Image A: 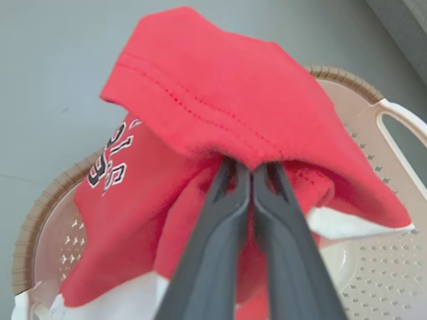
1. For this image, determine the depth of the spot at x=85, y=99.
37.8 cm
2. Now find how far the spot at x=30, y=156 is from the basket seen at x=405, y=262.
36.6 cm
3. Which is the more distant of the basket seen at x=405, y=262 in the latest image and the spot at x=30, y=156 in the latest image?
The spot at x=30, y=156 in the latest image
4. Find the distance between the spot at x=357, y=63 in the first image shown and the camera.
44.7 cm
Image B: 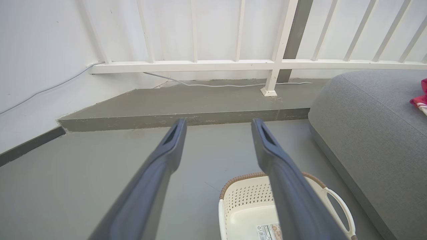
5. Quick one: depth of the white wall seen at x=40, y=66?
55.9 cm
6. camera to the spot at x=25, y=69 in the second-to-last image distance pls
37.5 cm
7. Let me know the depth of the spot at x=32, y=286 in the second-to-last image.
21.0 cm
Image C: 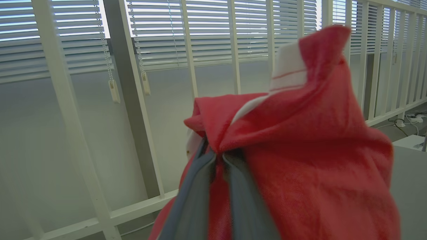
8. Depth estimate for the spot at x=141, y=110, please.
62.2 cm
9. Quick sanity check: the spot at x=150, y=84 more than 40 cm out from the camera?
Yes
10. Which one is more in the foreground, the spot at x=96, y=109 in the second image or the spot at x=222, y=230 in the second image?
The spot at x=222, y=230 in the second image
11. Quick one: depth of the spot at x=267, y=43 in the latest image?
78.4 cm
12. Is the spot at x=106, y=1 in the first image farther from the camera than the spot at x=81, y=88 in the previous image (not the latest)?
No
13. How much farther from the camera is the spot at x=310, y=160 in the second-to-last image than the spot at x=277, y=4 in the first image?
19.6 cm
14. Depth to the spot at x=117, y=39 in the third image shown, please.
55.8 cm
